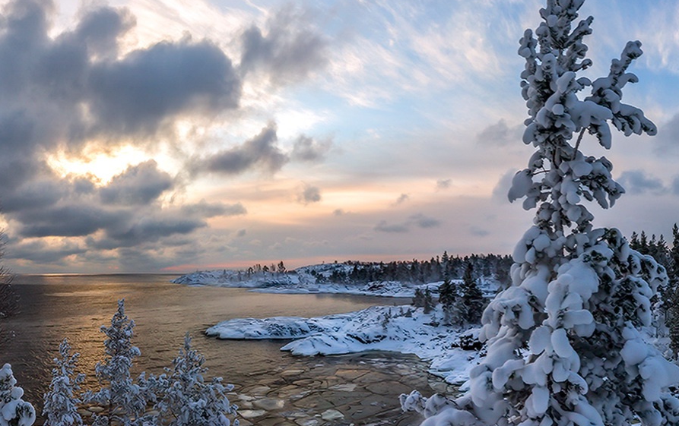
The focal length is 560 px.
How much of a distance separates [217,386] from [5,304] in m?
9.04

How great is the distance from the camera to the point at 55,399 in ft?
81.9

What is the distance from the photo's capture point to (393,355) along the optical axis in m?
64.2

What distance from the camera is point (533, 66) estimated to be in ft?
24.3

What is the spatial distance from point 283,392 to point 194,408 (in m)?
25.3

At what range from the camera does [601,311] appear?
22.9 ft

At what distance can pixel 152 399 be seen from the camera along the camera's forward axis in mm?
23711

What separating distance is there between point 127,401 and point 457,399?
68.6ft

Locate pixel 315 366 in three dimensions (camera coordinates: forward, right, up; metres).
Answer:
(57.87, -2.34, -16.19)

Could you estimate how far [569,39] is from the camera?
7.34 m

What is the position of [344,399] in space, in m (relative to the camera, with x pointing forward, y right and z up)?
(42.23, 0.54, -14.42)

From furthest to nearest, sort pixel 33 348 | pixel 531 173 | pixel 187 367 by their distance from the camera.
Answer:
1. pixel 33 348
2. pixel 187 367
3. pixel 531 173

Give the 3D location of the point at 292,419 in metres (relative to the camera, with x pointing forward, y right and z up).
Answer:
(36.83, -3.03, -13.92)

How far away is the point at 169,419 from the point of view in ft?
80.4

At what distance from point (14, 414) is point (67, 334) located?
78.9m

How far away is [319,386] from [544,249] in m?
42.7

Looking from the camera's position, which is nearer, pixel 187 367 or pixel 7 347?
pixel 187 367

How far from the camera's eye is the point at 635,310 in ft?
22.7

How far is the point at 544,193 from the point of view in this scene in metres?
7.38

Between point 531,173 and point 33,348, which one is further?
point 33,348

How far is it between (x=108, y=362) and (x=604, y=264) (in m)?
24.4

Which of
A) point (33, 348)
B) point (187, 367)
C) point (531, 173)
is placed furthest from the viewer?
point (33, 348)
